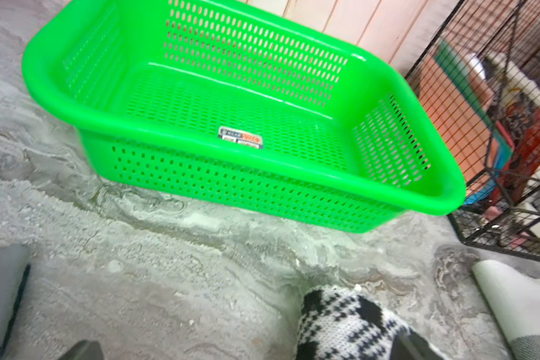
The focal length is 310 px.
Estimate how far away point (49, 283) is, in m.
0.211
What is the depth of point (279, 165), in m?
0.211
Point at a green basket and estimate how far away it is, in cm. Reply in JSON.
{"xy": [159, 63], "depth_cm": 40.0}
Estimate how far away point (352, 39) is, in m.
0.535
